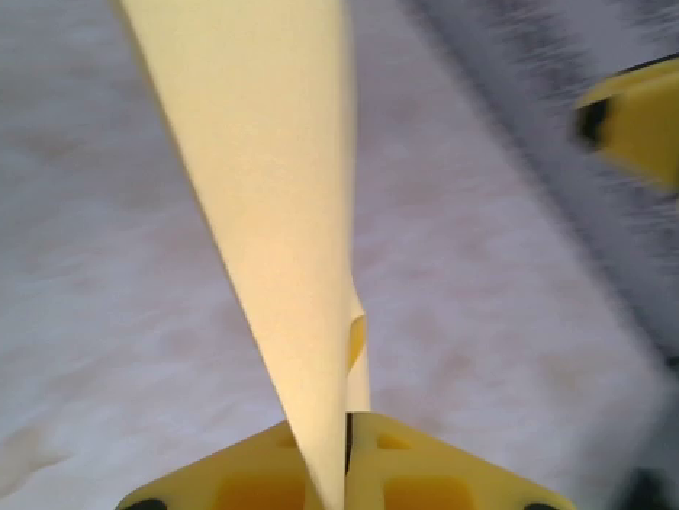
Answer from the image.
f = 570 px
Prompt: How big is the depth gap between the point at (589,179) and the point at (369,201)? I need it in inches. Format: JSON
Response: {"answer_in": 7.8}

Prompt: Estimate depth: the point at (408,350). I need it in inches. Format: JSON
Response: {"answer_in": 18.4}

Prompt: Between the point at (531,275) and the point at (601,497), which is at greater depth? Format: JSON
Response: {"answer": "point at (531,275)"}

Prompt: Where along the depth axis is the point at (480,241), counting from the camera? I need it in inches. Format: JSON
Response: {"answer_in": 22.8}

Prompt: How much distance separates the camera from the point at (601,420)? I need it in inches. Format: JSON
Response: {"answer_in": 21.9}

